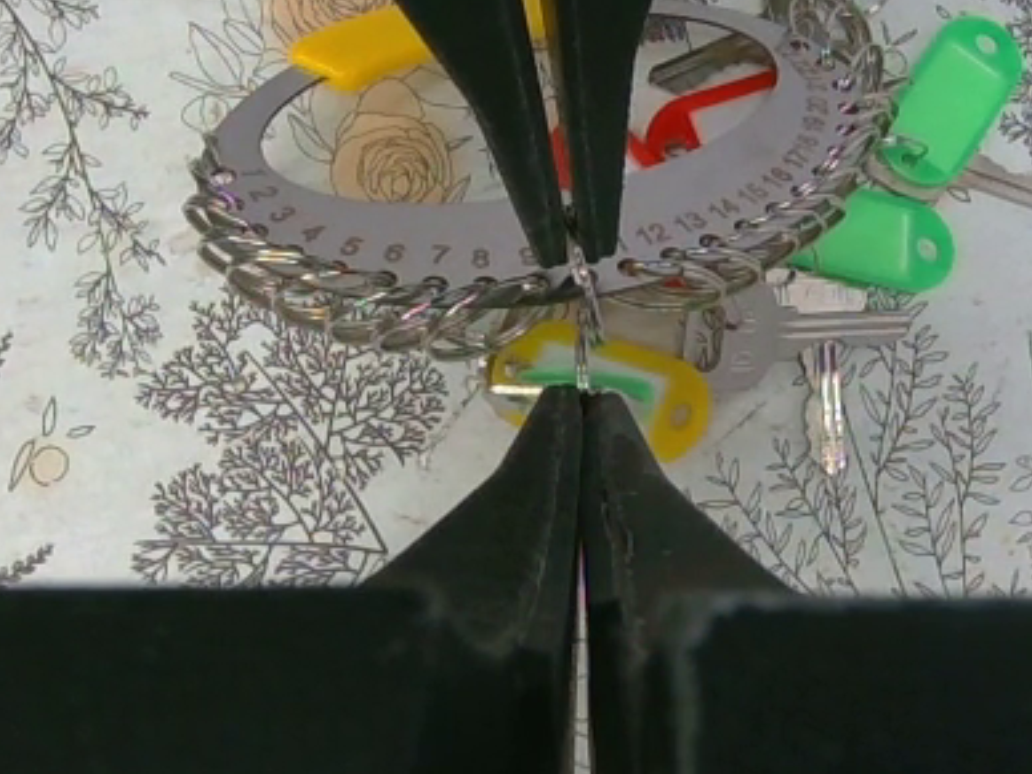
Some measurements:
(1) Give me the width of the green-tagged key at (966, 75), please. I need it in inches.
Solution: Approximately 0.8 in.
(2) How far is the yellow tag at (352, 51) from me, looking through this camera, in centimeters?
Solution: Approximately 21.0 cm.
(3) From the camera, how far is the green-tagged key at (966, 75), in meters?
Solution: Approximately 0.240 m.
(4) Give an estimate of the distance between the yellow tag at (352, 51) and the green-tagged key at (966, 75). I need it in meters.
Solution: Approximately 0.139 m.
